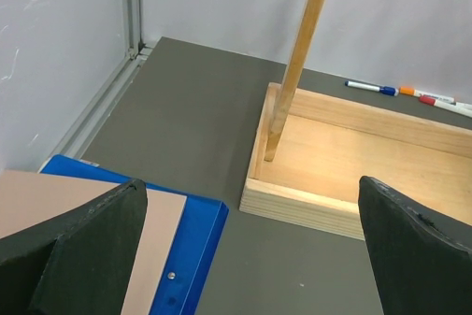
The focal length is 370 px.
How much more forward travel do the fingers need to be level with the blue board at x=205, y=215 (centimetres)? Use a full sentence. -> The remaining forward travel before the fingers are even with the blue board at x=205, y=215 is 13.9 centimeters.
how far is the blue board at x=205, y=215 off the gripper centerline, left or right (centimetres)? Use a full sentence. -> With respect to the gripper tips, the lateral displacement of the blue board at x=205, y=215 is 5.7 centimeters to the left.
